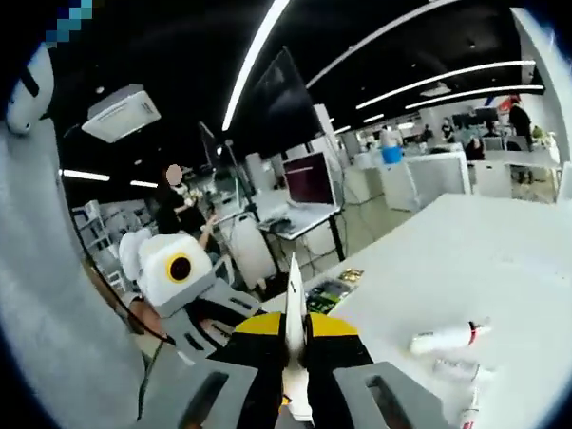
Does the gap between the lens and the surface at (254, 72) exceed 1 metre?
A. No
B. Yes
B
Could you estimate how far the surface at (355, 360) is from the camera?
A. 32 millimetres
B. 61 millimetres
B
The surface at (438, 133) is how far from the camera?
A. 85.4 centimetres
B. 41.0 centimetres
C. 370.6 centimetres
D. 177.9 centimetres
C
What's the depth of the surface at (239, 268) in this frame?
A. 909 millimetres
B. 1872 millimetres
B
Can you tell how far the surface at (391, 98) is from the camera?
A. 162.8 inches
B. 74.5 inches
A
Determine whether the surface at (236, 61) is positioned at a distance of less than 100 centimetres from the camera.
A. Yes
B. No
B
